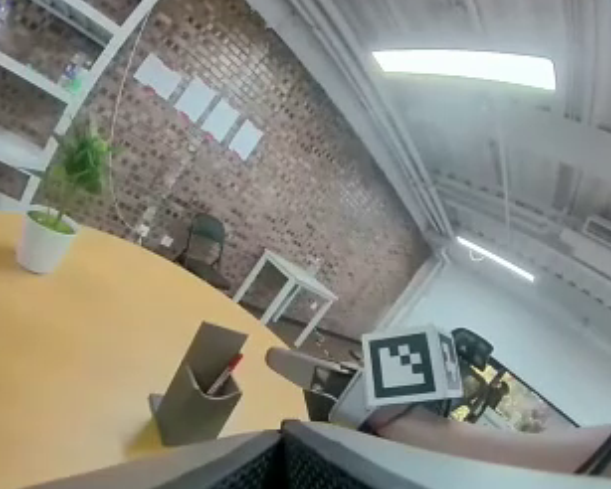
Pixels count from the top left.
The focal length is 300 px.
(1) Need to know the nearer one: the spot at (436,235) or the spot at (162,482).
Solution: the spot at (162,482)
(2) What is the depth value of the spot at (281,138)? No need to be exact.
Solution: 2.7 m
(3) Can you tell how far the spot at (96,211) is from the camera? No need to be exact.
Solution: 2.0 m
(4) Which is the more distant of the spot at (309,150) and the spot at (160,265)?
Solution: the spot at (309,150)
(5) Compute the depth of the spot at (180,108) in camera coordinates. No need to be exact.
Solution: 2.1 m
